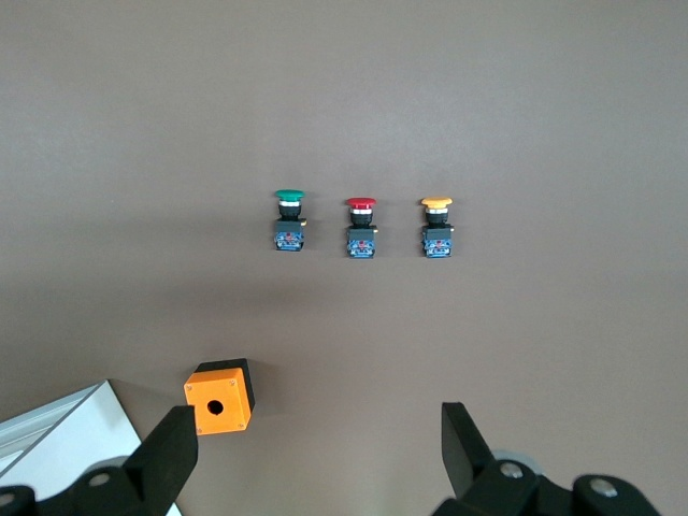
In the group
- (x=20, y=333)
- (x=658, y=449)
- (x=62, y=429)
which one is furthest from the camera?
(x=658, y=449)

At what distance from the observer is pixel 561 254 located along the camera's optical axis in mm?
583

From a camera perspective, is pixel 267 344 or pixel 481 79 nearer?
pixel 481 79

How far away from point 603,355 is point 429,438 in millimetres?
290

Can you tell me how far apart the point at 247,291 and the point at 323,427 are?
242 mm

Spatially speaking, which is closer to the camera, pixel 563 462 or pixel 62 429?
pixel 62 429

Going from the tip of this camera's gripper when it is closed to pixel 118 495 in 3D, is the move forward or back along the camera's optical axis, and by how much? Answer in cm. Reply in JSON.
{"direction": "back", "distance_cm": 6.6}

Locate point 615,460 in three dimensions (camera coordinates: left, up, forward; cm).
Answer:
(-42.7, -32.0, 65.5)

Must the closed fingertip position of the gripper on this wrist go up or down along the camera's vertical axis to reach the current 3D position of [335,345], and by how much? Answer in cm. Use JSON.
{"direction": "down", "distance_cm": 6.7}

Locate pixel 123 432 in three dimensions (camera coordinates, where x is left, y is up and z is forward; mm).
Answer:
(330, -255, 608)

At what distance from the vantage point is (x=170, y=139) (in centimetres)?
55.0

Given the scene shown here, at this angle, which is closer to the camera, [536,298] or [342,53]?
[342,53]

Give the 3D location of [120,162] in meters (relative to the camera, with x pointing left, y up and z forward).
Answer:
(0.304, 0.131, 0.557)

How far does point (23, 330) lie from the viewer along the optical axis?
608 mm

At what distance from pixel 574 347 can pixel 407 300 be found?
0.858ft

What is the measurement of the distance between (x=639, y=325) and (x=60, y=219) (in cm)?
84.2

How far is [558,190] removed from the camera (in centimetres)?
56.4

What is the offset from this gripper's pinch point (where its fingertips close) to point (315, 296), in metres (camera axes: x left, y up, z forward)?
(0.034, 0.008, 0.433)

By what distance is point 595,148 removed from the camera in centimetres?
55.2

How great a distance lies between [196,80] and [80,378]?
1.547 feet

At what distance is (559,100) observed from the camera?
538 mm

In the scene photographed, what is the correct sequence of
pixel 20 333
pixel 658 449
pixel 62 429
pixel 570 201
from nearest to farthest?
pixel 62 429 → pixel 570 201 → pixel 20 333 → pixel 658 449

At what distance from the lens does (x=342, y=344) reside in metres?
0.612

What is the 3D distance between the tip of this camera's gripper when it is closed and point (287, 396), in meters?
0.496

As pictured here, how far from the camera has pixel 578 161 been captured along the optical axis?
555 millimetres

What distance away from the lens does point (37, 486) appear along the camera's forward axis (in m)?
0.446

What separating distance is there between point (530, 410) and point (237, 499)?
0.489 meters
